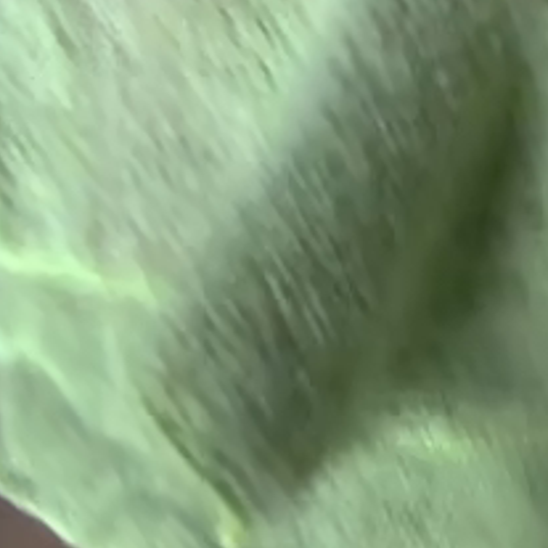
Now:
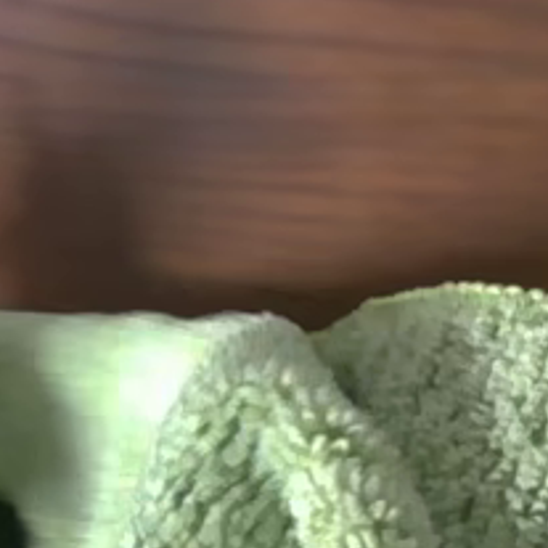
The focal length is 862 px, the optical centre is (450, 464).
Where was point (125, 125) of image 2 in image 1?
out of view
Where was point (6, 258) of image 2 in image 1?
out of view
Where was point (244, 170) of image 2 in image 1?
out of view
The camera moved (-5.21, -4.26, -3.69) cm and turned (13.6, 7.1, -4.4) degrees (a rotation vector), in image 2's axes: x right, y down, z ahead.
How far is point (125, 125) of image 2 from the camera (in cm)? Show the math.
In image 1: out of view, so can't triangulate
Depth ~ 26.0 cm
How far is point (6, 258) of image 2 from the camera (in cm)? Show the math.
In image 1: out of view, so can't triangulate
Depth ~ 28.6 cm
